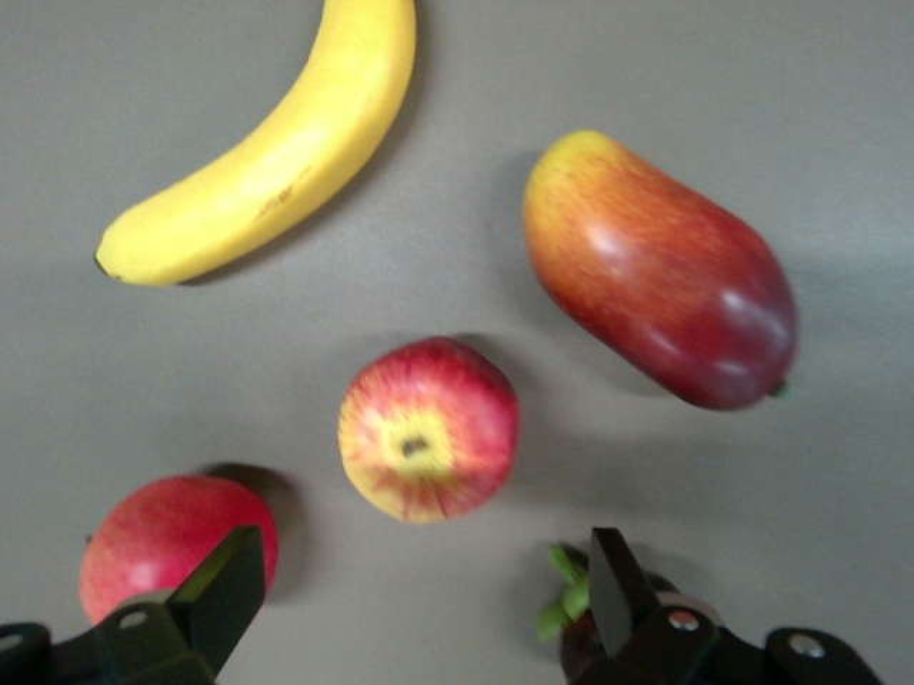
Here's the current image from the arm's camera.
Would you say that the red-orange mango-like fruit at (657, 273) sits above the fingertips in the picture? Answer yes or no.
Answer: Yes
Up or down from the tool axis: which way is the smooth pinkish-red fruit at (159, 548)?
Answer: Down
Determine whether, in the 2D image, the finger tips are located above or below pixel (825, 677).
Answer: Above
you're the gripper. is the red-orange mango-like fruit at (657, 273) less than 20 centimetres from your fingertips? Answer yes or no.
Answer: Yes
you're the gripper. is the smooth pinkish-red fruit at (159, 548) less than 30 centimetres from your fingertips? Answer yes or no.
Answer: Yes
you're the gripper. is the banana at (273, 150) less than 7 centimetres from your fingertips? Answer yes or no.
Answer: No
